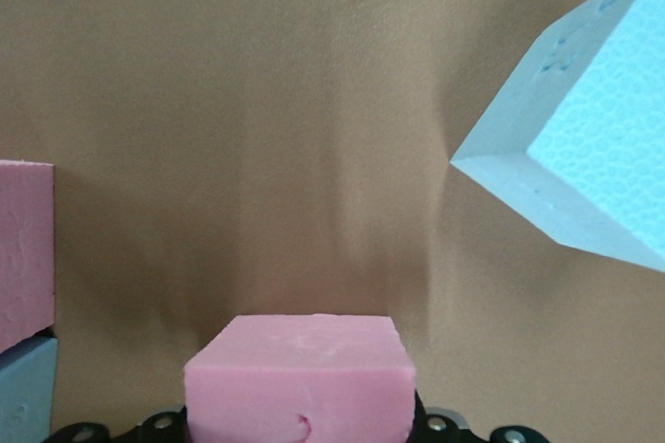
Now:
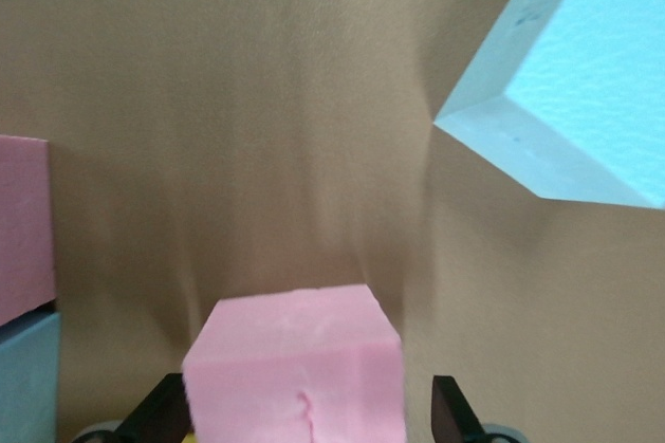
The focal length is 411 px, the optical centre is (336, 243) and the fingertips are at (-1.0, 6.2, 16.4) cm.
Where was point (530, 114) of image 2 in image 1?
[552, 174]
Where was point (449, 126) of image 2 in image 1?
[467, 168]
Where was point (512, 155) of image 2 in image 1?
[531, 205]
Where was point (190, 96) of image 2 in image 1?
[200, 126]
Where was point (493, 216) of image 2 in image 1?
[508, 259]
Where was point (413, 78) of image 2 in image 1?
[431, 116]
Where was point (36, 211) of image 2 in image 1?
[38, 238]
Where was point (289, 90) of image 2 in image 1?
[301, 122]
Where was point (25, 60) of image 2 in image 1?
[35, 84]
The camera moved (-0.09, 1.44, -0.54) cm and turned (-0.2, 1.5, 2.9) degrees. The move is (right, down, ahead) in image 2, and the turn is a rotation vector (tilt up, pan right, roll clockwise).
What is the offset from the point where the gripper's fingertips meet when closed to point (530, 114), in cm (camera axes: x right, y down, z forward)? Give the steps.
Match in image 1: (552, 174)
Lens distortion: small
With the camera's turn undone = (552, 174) rotated by (0.2, -1.5, -2.9) degrees = (535, 163)
Disparity in y = 163 − 114 = 49 px
Pixels from centre = 163 − 243 = -80 px
Depth = (focal length × move down − pixels from centre × move ahead) ÷ disparity = (411 × 1.44 − (-80) × (-0.54)) ÷ 49 = (591.84 − 43.2) ÷ 49 = 548.64 ÷ 49 = 11.2 cm
Right of the camera = (x − centre x) × depth ÷ focal length = (530 − 336) × 11.2 ÷ 411 = 5.3 cm
Down from the camera = (y − centre y) × depth ÷ focal length = (114 − 243) × 11.2 ÷ 411 = -3.5 cm
Offset = (right, down, depth) − fingertips = (5.3, -3.5, 11.2) − (-1.0, 6.2, 16.4) = (6.3, -9.7, -5.2) cm
Between the fingers? no
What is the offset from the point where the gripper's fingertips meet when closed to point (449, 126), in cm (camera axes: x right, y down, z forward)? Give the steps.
Match in image 1: (467, 168)
Lens distortion: small
With the camera's turn undone = (467, 168) rotated by (0.2, -1.5, -2.9) degrees = (451, 161)
Disparity in y = 161 − 126 = 35 px
Pixels from centre = 161 − 243 = -82 px
Depth = (focal length × move down − pixels from centre × move ahead) ÷ disparity = (411 × 1.44 − (-82) × (-0.54)) ÷ 35 = (591.84 − 44.28) ÷ 35 = 547.56 ÷ 35 = 15.6 cm
Right of the camera = (x − centre x) × depth ÷ focal length = (449 − 336) × 15.6 ÷ 411 = 4.3 cm
Down from the camera = (y − centre y) × depth ÷ focal length = (126 − 243) × 15.6 ÷ 411 = -4.4 cm
Offset = (right, down, depth) − fingertips = (4.3, -4.4, 15.6) − (-1.0, 6.2, 16.4) = (5.3, -10.6, -0.8) cm
Between the fingers? no
